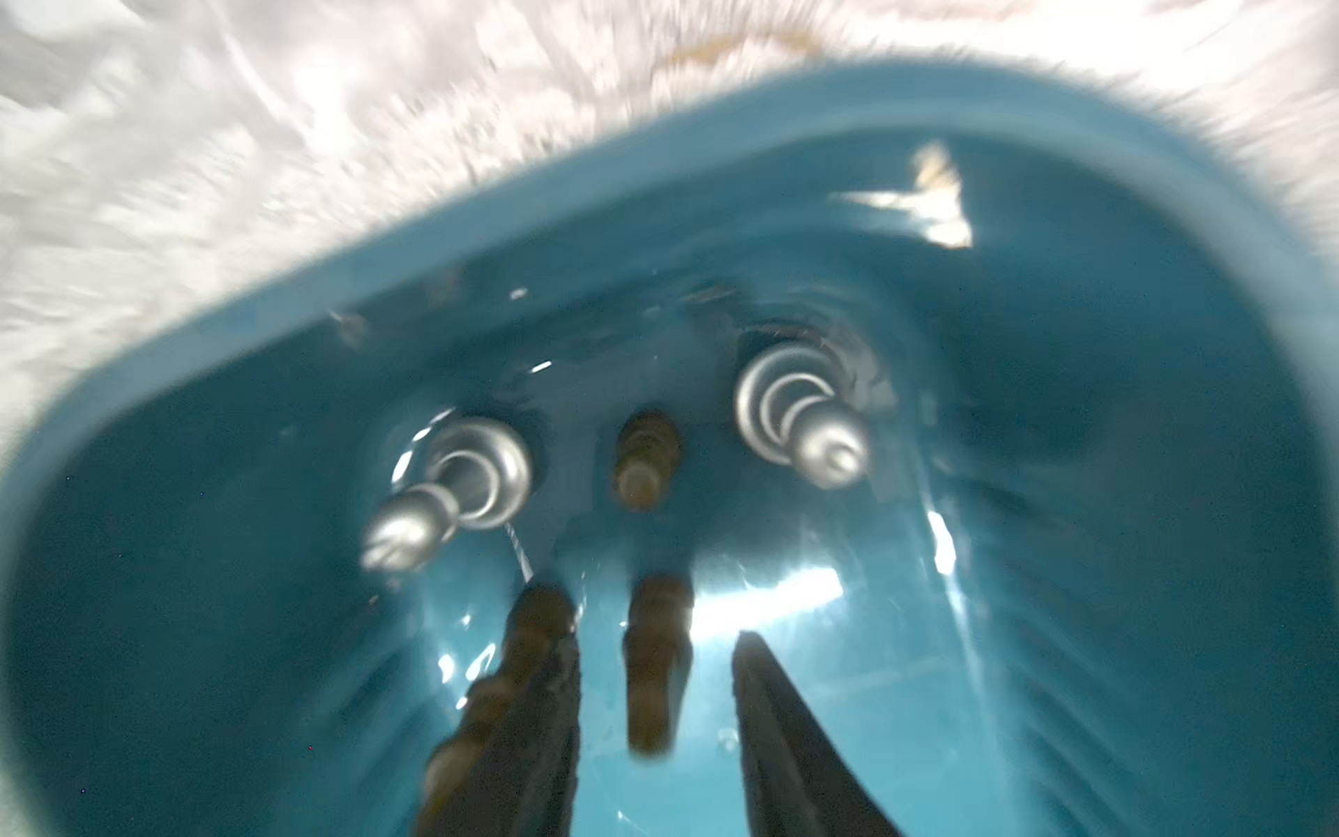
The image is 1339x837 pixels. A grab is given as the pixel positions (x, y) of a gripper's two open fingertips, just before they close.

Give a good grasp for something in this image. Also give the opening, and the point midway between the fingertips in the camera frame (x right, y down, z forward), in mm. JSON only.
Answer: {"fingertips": [[644, 555], [660, 339]], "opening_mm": 47, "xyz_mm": [-2, 12, 105]}

